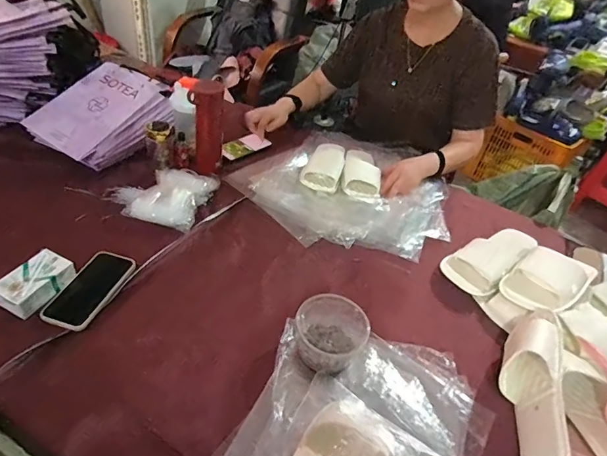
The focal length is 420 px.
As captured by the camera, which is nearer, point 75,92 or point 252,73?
point 75,92

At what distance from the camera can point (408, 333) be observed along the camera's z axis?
2.500 ft

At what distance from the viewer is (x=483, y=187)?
53.74 inches

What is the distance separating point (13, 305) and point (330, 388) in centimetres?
50.3

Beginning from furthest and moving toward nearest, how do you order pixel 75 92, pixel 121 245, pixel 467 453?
pixel 75 92 → pixel 121 245 → pixel 467 453

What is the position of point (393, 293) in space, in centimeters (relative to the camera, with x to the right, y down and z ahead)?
(17.1, 12.4, 80.0)

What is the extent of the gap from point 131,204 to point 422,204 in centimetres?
65.2

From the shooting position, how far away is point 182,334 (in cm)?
68.9

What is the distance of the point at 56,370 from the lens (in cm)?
62.0

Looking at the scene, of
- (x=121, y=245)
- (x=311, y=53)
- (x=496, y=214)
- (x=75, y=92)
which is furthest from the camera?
(x=311, y=53)

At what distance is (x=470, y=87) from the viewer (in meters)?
1.095

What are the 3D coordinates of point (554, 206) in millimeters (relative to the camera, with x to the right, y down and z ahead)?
(610, -51, 1024)

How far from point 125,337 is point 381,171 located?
705 millimetres

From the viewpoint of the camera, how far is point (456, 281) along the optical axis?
0.835 m

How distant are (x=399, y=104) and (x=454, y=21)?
240mm

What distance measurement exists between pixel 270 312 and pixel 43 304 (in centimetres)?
36.9

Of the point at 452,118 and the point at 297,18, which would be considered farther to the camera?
the point at 297,18

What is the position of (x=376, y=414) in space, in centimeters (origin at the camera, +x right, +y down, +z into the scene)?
(10.8, 27.6, 62.4)

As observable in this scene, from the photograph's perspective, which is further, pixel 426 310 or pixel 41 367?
pixel 426 310

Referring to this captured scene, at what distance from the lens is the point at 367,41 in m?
1.177

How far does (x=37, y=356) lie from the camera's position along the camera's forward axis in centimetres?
62.1

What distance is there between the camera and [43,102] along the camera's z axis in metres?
0.987

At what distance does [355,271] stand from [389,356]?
0.609 feet
